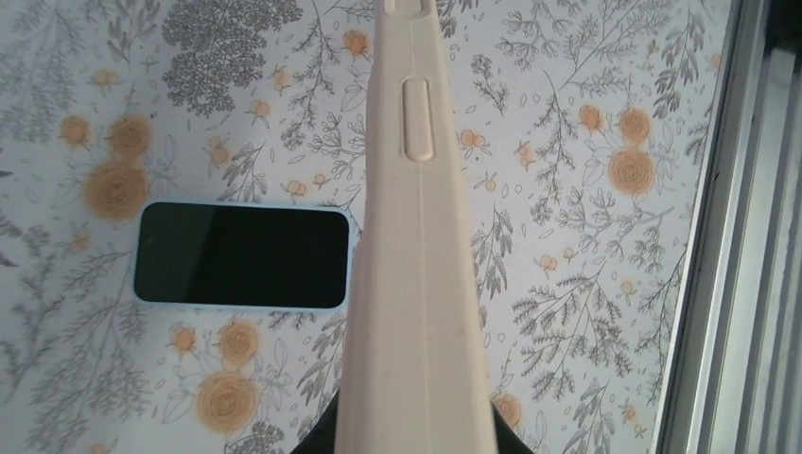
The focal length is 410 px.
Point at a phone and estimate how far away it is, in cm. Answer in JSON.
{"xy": [226, 254], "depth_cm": 28.8}
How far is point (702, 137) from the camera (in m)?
0.348
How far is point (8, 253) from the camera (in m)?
0.286
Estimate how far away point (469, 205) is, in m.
0.321
